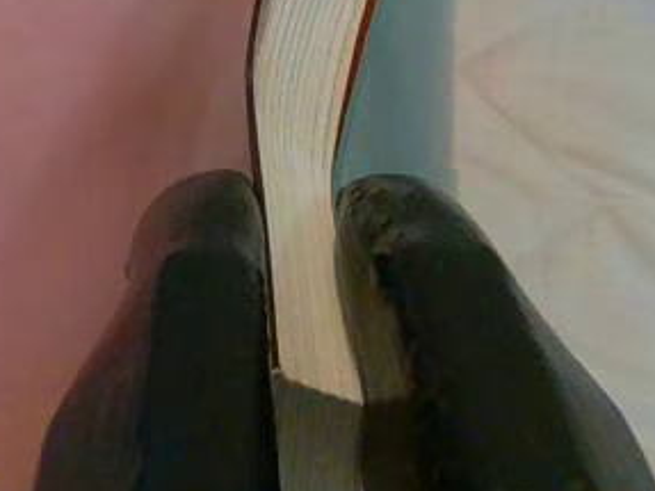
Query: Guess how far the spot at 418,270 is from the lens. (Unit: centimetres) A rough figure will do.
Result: 8
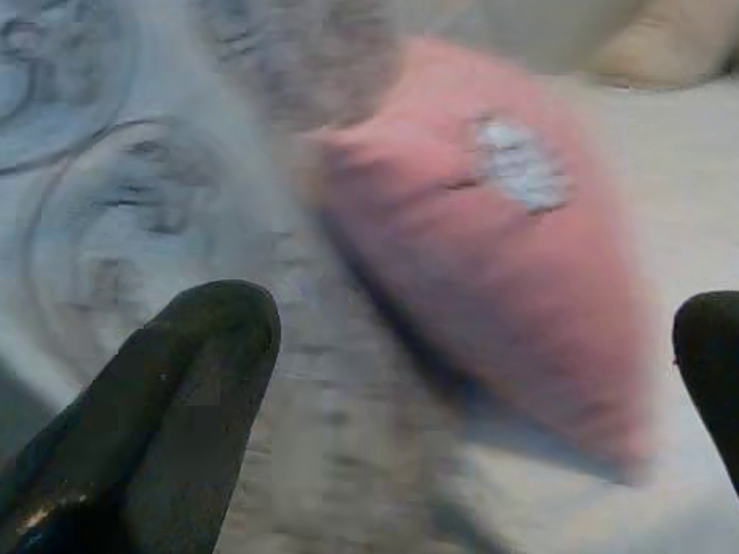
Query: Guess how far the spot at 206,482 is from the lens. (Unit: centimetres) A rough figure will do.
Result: 8
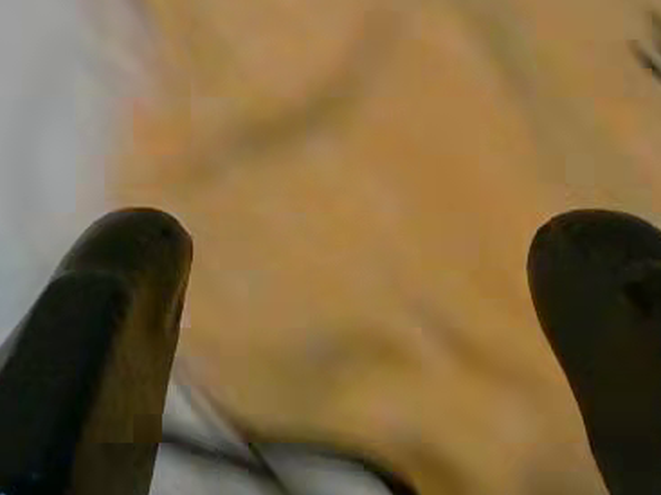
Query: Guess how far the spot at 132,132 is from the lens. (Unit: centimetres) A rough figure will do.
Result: 24
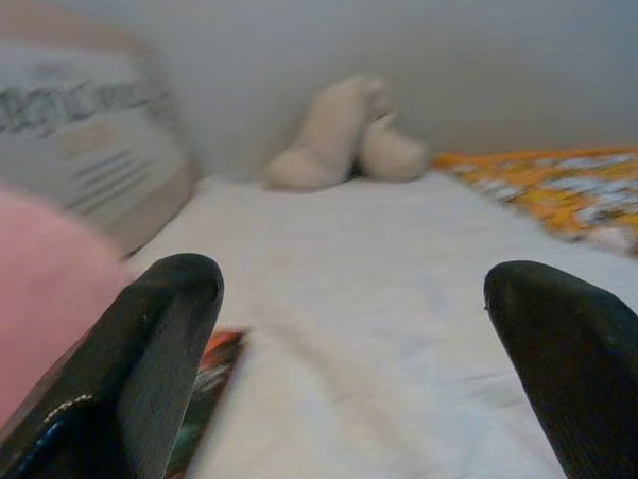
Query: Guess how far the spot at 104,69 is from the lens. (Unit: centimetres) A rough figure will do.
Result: 95
